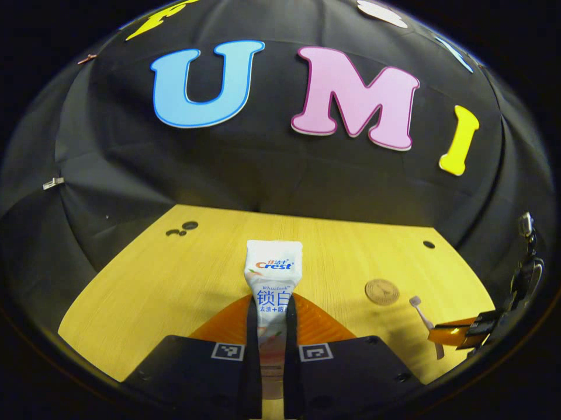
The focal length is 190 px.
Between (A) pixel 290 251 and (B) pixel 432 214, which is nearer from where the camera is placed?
(A) pixel 290 251

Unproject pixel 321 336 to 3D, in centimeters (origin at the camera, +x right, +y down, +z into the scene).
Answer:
(2.3, 7.7, 7.7)

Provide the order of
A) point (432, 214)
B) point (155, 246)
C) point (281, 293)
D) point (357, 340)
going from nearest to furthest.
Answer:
point (357, 340) < point (281, 293) < point (155, 246) < point (432, 214)

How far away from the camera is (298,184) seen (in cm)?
54.5

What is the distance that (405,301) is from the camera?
0.996 feet

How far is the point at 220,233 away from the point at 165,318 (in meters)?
0.324

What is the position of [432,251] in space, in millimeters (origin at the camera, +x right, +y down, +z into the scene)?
(523, 158, 471)

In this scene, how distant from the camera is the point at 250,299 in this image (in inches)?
4.96

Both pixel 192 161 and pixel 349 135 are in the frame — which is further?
pixel 192 161

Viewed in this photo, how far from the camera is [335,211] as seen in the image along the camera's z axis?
0.603 m

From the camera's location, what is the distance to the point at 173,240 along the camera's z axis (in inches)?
18.20

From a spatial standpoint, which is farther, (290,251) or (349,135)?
(349,135)

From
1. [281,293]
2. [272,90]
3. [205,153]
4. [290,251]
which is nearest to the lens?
[281,293]

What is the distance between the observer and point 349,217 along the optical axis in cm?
61.2

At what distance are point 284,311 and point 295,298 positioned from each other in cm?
1.8

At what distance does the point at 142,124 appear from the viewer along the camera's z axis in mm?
406

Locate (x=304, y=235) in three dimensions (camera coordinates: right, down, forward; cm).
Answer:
(7.0, 8.5, 54.6)

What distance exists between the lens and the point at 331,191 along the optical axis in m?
0.550

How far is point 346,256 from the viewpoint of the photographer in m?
0.462

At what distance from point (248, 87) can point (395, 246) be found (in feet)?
2.181

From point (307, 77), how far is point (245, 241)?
51.5 centimetres

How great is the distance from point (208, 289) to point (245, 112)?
47.4 centimetres

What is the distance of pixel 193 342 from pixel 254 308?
5.7 cm
